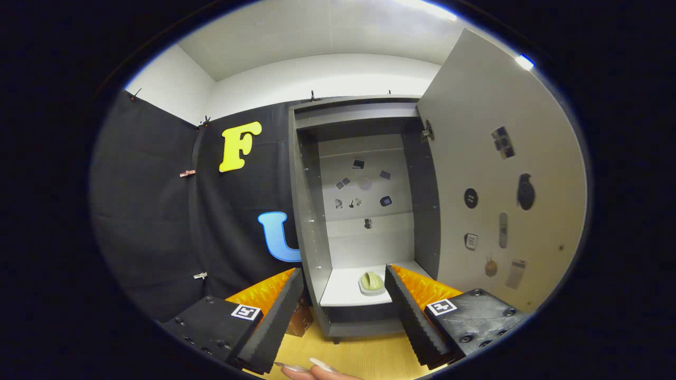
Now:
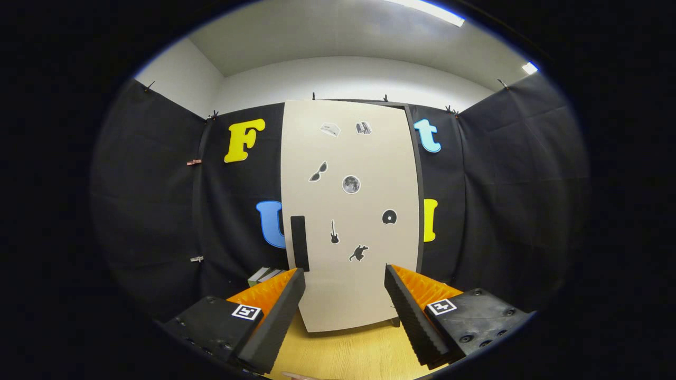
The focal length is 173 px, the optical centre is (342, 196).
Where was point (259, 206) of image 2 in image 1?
[261, 218]
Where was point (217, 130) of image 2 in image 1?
[210, 137]
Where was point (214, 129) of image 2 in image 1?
[206, 136]
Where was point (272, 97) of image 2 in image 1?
[267, 98]
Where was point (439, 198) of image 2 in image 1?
hidden
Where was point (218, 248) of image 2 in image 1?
[221, 264]
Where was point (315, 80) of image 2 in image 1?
[314, 79]
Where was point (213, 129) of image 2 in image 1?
[206, 136]
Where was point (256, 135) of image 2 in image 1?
[253, 140]
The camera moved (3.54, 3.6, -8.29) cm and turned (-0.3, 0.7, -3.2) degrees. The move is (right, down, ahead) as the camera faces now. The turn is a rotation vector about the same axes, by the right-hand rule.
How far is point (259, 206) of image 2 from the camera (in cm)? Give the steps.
Same point in image 1: (261, 218)
Lens distortion: too large to triangulate
Depth ≈ 84.7 cm
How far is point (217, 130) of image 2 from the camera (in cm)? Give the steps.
Same point in image 1: (210, 137)
Lens distortion: too large to triangulate
Depth ≈ 83.8 cm
